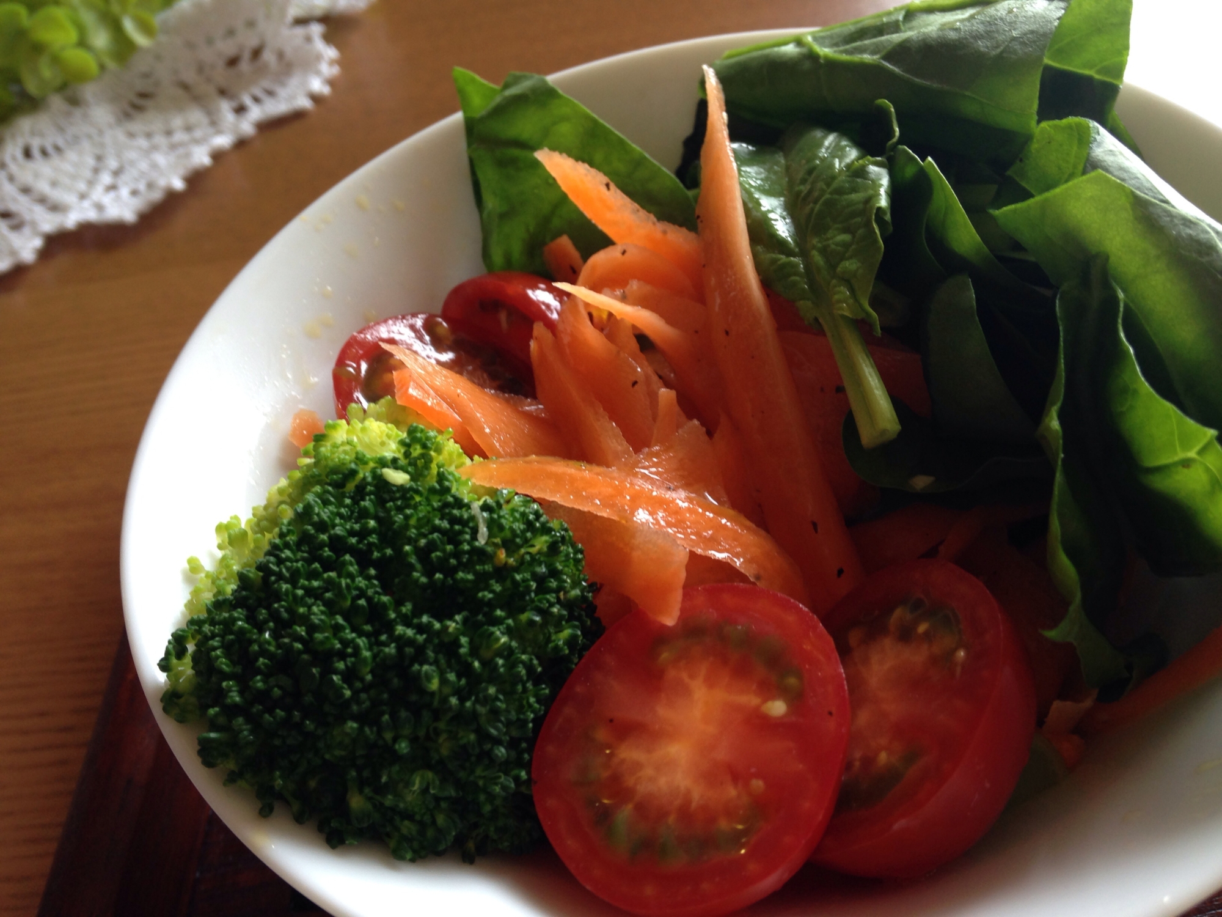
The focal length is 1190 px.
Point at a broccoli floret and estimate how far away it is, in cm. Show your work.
Position in the image: (384, 645)
Opposite edges: (384, 407), (391, 851)
Span in the image = sqrt((391 - 384)**2 + (851 - 407)**2) = 444 px
Real span ~ 4.2 cm
Distance = focal length * real span / span in the image = 1190 * 4.2 / 444 = 11.3 cm
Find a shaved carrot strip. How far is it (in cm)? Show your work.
Position in the image: (766, 379)
Opposite edges: (704, 71), (825, 610)
Span in the image = sqrt((825 - 704)**2 + (610 - 71)**2) = 552 px
Real span ~ 6.1 cm
Distance = focal length * real span / span in the image = 1190 * 6.1 / 552 = 13.2 cm
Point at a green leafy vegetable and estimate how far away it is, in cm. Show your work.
Position in the image: (1081, 500)
Opposite edges: (1067, 283), (1092, 683)
Span in the image = sqrt((1092 - 1067)**2 + (683 - 283)**2) = 401 px
Real span ~ 3.9 cm
Distance = focal length * real span / span in the image = 1190 * 3.9 / 401 = 11.6 cm
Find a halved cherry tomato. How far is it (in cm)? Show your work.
Position in the image: (925, 719)
Opposite edges: (905, 875), (944, 562)
Span in the image = sqrt((944 - 905)**2 + (875 - 562)**2) = 315 px
Real span ~ 3.0 cm
Distance = focal length * real span / span in the image = 1190 * 3.0 / 315 = 11.3 cm
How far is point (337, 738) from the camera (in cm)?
10.7
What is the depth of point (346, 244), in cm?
16.3
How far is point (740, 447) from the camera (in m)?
0.133
